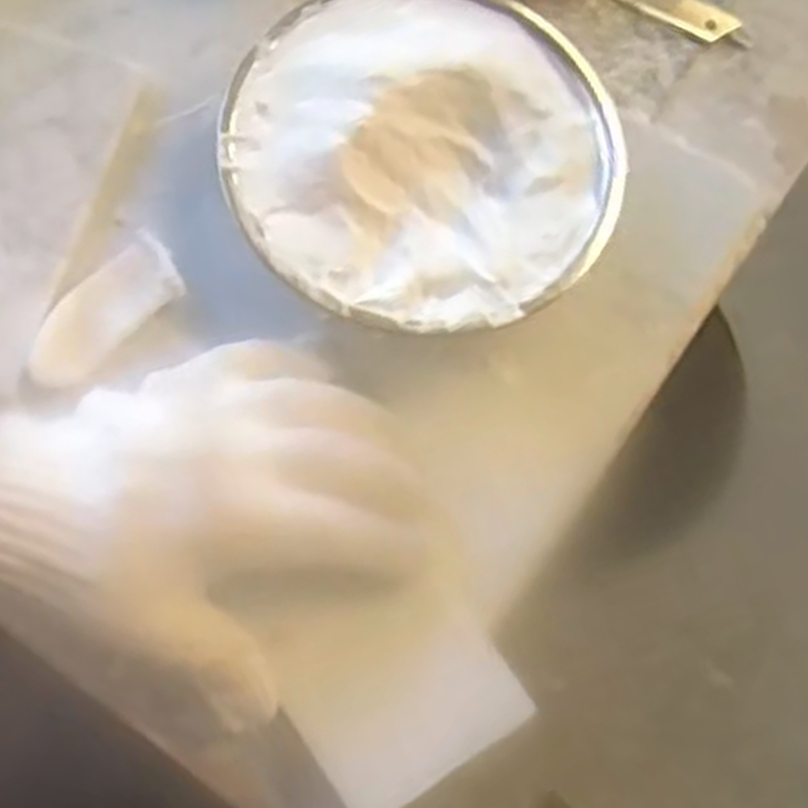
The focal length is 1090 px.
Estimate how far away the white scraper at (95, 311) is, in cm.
41.9
